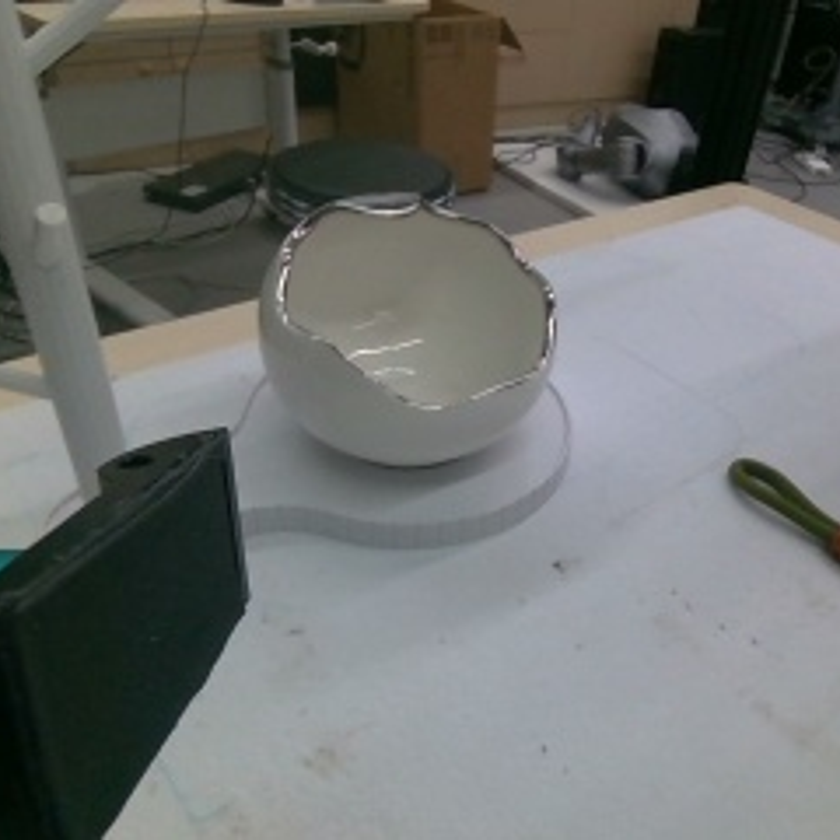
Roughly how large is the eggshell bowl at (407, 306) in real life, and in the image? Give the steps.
True size ≈ 13.0 cm
Edge pixels: (260, 334), (554, 334)
Size in pixels = 554 - 260 = 294 px
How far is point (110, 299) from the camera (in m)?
1.619
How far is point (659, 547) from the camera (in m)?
0.359
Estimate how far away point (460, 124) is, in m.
2.268
